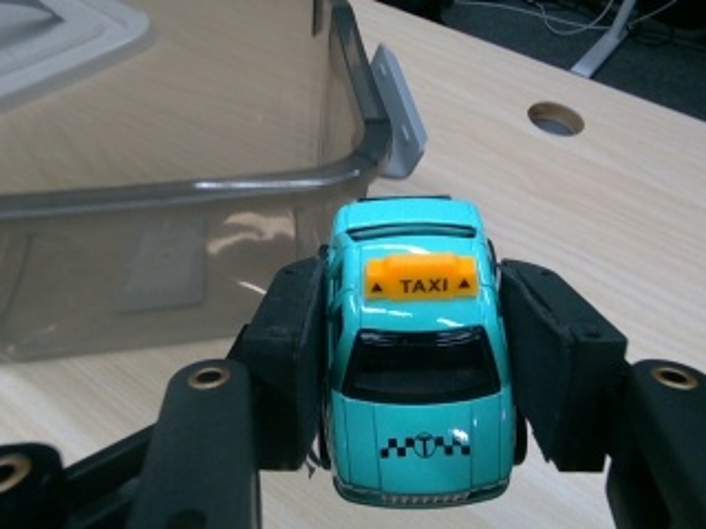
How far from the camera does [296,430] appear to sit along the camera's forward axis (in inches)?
2.87

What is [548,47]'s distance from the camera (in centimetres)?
173.7

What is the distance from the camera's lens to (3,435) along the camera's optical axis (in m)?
0.236

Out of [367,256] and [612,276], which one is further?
[612,276]

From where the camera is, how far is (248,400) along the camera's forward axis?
6.4 cm

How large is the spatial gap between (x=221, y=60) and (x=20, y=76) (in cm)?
16.1

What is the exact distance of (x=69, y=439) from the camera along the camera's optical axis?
23.6 centimetres

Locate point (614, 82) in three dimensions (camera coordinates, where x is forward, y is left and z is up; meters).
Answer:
(1.633, -0.916, 0.638)

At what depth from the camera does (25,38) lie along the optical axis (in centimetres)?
43.0

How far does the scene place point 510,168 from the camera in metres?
0.369

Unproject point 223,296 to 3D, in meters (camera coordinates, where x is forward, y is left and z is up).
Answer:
(0.236, 0.062, -0.016)

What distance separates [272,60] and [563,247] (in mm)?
307

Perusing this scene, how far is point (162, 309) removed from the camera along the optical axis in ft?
0.781

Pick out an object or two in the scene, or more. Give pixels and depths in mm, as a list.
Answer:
- teal toy taxi (418, 353): 82 mm

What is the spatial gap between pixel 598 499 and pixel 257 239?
7.99 inches

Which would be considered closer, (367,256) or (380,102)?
(367,256)

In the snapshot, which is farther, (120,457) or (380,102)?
(380,102)

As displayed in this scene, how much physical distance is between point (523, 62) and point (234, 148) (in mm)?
301
